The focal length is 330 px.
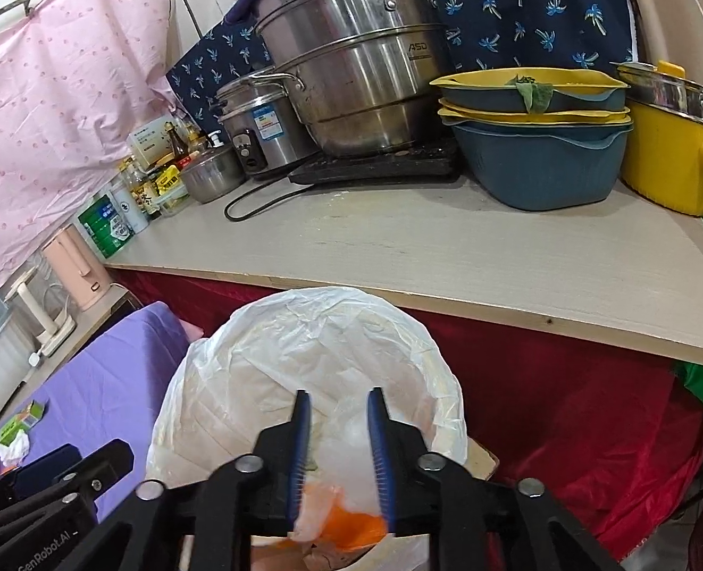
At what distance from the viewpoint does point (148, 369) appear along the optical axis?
0.36 metres

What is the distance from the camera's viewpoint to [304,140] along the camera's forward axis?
68.0cm

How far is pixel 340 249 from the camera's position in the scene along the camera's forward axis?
354 millimetres

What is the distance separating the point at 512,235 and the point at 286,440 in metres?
0.28

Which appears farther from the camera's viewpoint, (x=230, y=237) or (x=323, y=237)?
(x=230, y=237)

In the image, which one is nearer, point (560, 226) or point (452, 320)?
point (452, 320)

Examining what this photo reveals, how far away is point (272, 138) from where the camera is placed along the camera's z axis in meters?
0.65

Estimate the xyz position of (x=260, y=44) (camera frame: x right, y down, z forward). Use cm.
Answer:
(-24.8, -70.5, 74.0)

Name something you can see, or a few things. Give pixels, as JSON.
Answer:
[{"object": "blurred orange-and-white plastic bag", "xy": [336, 521]}]

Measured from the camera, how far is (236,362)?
0.967 feet

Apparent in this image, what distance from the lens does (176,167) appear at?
0.97 m

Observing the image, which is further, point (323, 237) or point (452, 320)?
point (323, 237)

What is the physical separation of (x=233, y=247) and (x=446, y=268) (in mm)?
323

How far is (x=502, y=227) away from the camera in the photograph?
301mm

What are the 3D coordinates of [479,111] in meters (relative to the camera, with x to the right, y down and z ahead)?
(0.119, -0.165, 0.262)

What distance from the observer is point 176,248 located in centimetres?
58.4

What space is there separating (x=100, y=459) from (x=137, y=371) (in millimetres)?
308

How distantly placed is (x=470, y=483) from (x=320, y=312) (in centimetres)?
23.6
